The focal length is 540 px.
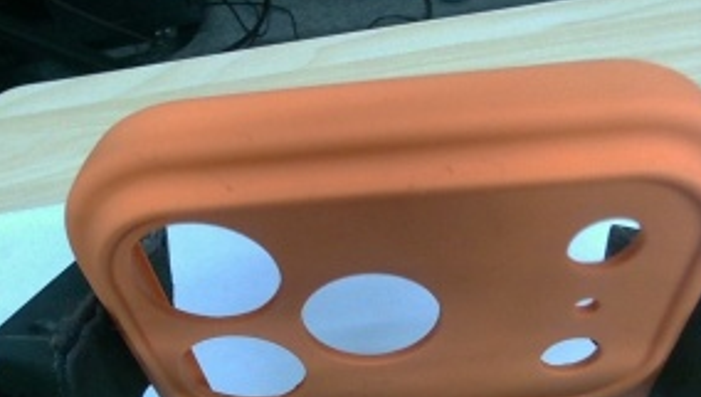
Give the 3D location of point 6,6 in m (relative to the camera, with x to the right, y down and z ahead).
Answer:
(-0.674, -0.377, 1.042)

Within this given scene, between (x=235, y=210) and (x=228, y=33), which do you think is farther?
(x=228, y=33)

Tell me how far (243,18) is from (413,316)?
1.219 m

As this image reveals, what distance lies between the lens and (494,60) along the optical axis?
11.30 inches

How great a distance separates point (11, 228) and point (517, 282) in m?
0.236

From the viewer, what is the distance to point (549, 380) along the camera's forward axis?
7.5 centimetres

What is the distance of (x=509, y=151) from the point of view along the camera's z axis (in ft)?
0.170

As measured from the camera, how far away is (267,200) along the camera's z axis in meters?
0.053

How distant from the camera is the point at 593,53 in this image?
0.284m

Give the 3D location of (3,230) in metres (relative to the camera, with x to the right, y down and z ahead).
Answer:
(-0.151, 0.014, 0.228)

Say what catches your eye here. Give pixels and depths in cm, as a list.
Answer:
- orange phone case (408, 205): 5.4 cm

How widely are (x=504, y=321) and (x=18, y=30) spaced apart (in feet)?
3.947

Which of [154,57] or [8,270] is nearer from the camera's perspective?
[8,270]

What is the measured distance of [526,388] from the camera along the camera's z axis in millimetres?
76

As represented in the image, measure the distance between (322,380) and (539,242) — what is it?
0.116 feet

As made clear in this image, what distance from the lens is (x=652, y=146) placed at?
5.2 centimetres

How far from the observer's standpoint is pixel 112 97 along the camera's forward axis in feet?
0.951

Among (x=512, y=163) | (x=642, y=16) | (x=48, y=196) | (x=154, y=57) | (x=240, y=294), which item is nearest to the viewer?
(x=512, y=163)
